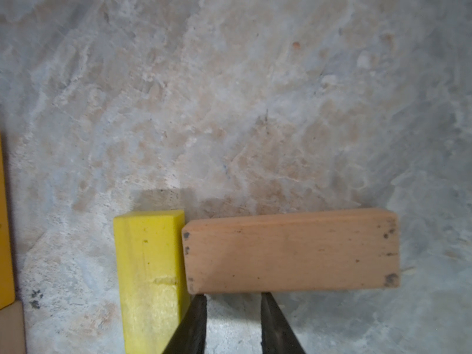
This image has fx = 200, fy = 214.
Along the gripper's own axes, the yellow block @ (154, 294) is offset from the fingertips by 36 millimetres to the left, 5 millimetres up and 1 millimetre back.
